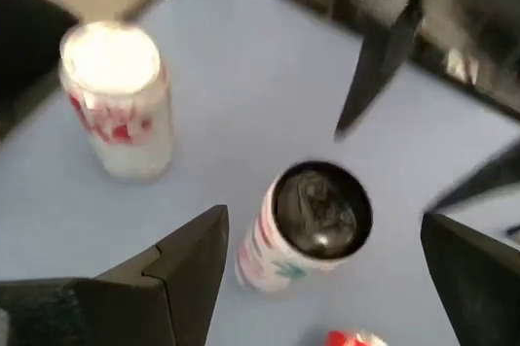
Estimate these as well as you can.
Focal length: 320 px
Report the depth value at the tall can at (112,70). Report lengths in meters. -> About 0.199 meters.
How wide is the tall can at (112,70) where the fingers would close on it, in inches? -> About 2.5 inches.
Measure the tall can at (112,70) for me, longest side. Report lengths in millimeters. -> About 132 millimeters.
